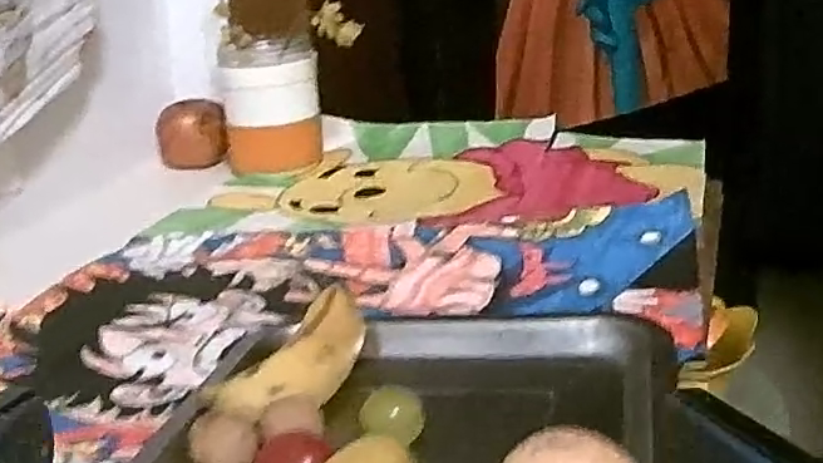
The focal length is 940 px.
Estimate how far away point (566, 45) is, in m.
1.18
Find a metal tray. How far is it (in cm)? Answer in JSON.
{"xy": [493, 384], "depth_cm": 40.5}
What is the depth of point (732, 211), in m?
1.56
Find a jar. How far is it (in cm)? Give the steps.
Location: (270, 102)
Edge pixels: (264, 39), (277, 174)
Span in the image = √((277 - 264)² + (174 - 39)²) = 136 px
Real span ≈ 10.9 cm
Depth = focal length × real span / span in the image = 940 × 10.9 / 136 = 75.3 cm
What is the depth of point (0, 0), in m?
0.61
